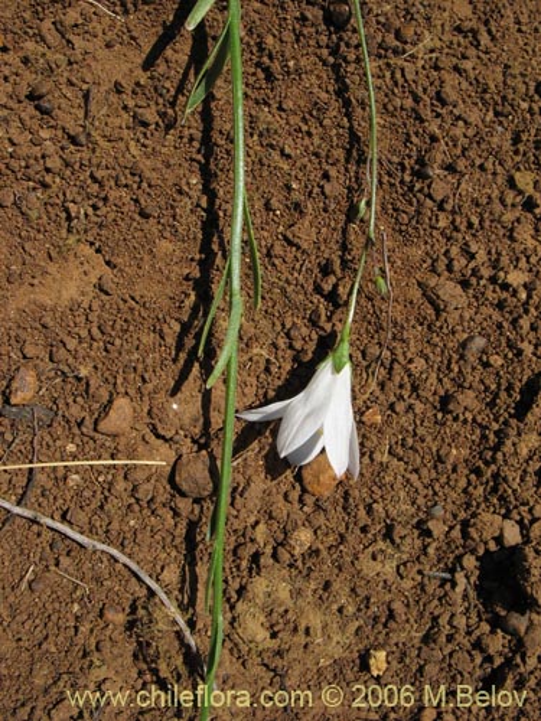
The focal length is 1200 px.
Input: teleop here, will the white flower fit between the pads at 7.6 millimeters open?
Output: No.
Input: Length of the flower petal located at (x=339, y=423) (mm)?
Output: 18
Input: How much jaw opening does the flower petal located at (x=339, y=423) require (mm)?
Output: 5
